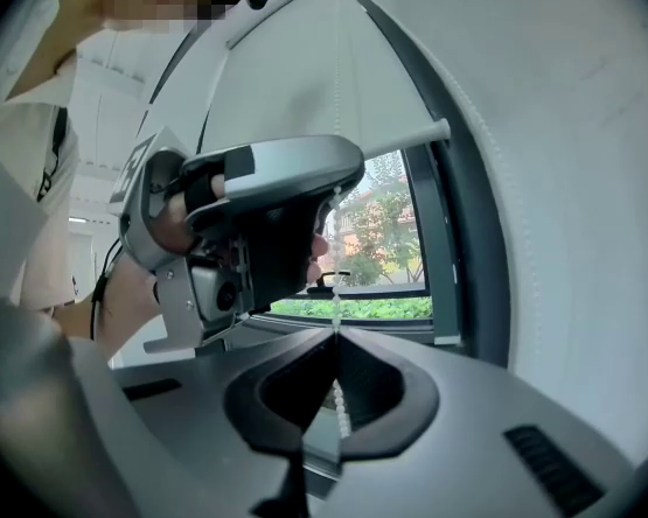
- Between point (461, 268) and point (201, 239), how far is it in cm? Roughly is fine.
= 27
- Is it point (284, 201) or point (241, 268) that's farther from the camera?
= point (241, 268)
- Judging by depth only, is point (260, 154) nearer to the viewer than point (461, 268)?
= Yep
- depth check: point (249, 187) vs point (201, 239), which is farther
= point (201, 239)
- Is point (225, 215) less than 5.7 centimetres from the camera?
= Nope
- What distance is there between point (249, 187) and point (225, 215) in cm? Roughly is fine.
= 3
